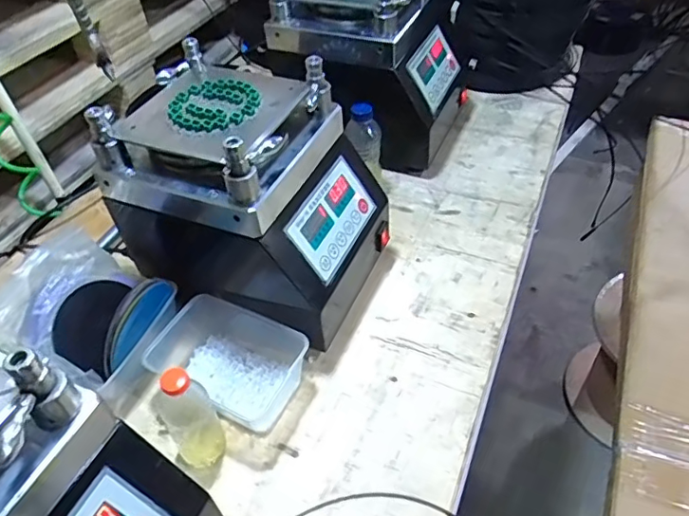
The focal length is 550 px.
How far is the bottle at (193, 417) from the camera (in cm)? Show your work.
Edge pixels: (164, 372), (215, 465)
Physical span ≈ 11.1 cm
Span in pixels = √((215 - 164)² + (465 - 372)²) = 106 px
Depth = focal length · physical span / span in pixels = 550 · 11.1 / 106 = 57.6 cm
